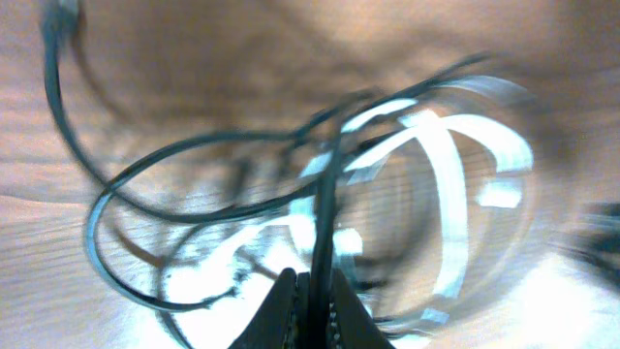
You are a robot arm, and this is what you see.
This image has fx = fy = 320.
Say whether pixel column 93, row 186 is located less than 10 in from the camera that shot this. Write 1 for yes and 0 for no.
1
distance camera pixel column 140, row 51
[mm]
158 mm.
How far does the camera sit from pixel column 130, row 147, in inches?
6.3 in.
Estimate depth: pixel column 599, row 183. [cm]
28.5 cm.
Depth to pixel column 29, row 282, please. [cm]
15.2 cm.
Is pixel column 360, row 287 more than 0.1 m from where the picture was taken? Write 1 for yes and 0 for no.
1
